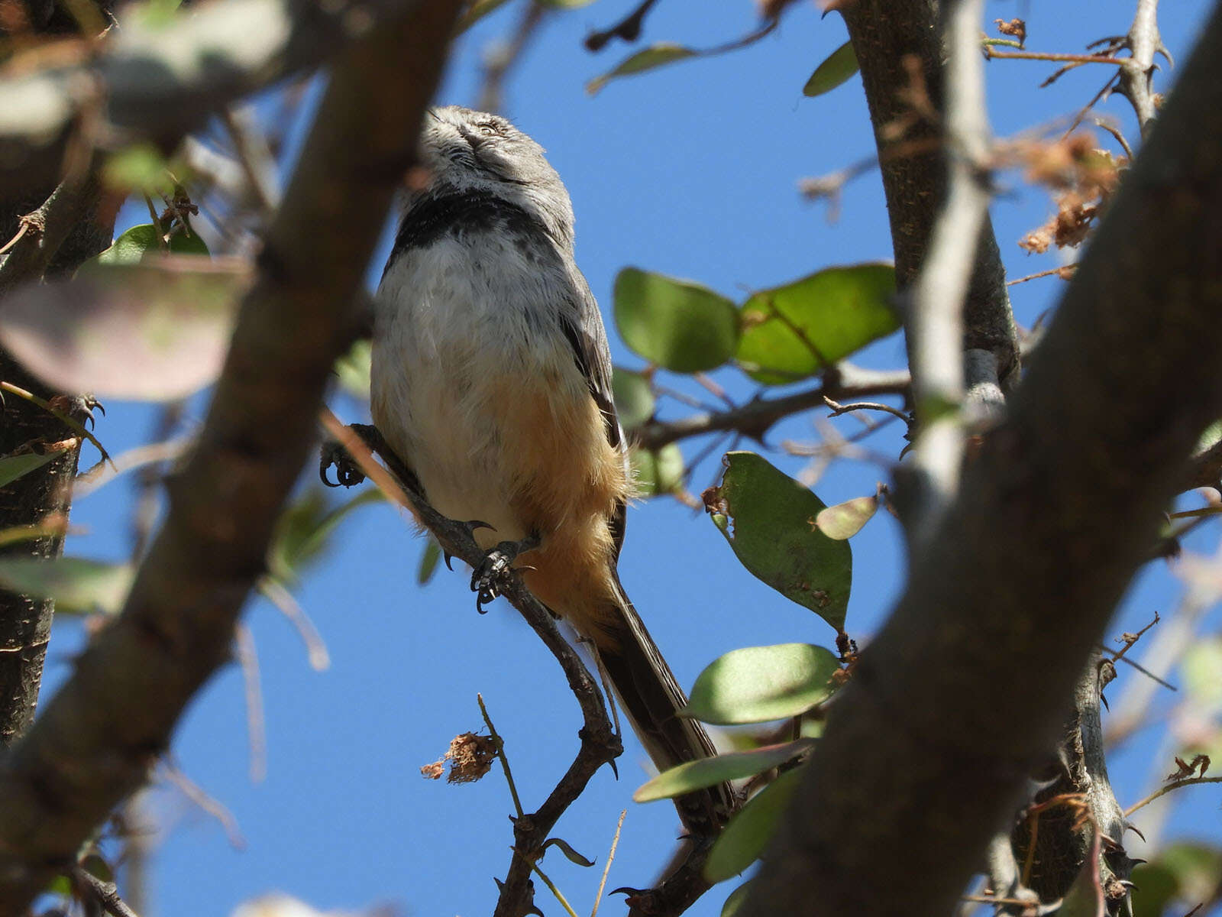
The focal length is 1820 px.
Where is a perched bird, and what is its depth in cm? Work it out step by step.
Location: (518, 405)
Edge pixels: (425, 121), (694, 831)
Size in the image = √((694 − 425)² + (831 − 121)²) = 759 px
True size ≈ 12.3 cm
Distance = focal length × true size ÷ size in the image = 1820 × 12.3 ÷ 759 = 29.5 cm
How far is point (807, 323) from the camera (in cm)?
21.7
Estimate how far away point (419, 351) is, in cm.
28.7
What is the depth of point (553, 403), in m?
0.29
